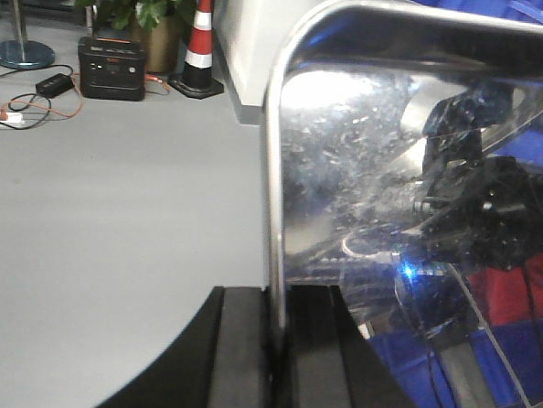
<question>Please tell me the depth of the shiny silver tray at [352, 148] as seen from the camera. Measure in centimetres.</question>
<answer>17.6 cm.</answer>
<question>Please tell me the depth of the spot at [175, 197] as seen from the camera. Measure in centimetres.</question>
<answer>171.5 cm.</answer>
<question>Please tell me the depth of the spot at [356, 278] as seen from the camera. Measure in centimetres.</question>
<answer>19.4 cm.</answer>
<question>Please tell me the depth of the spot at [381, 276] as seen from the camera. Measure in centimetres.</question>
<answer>19.9 cm.</answer>
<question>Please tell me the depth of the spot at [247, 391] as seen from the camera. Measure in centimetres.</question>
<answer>8.9 cm.</answer>
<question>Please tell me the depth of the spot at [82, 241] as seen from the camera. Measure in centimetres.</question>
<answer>149.2 cm.</answer>
